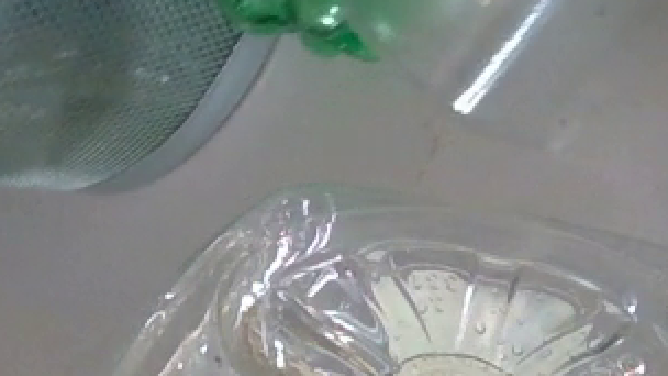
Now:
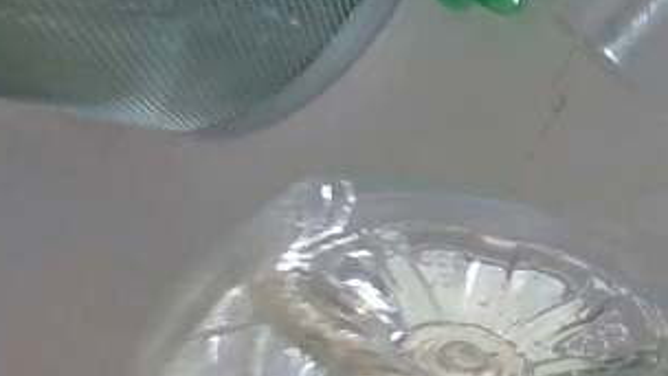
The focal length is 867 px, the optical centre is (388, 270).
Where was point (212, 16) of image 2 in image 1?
[74, 81]
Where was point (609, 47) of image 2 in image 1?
[459, 100]
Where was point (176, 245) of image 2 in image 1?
[73, 305]
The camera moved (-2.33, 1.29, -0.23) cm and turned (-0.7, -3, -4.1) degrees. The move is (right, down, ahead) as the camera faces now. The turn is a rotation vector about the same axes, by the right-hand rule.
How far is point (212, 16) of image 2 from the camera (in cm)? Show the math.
In image 1: (74, 81)
Lens distortion: small
Without the rotation = (74, 81) rotated by (0.7, 3, 4.1) degrees = (138, 53)
Shift in x = 138 - 212 = -74 px
Pixels from centre = 138 - 388 = -250 px
Depth = (focal length * move right - pixels from centre * move ahead) / shift = (867 * (-2.33) - (-250) * (-0.23)) / (-74) = (-2020.11 - 57.5) / (-74) = -2077.61 / (-74) = 28.1 cm
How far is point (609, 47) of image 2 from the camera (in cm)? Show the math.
In image 1: (459, 100)
Lens distortion: small
Without the rotation = (459, 100) rotated by (0.7, 3, 4.1) degrees = (518, 95)
Shift in x = 518 - 609 = -91 px
Pixels from centre = 518 - 388 = 130 px
Depth = (focal length * move right - pixels from centre * move ahead) / shift = (867 * (-2.33) - 130 * (-0.23)) / (-91) = (-2020.11 - (-29.9)) / (-91) = -1990.21 / (-91) = 21.9 cm
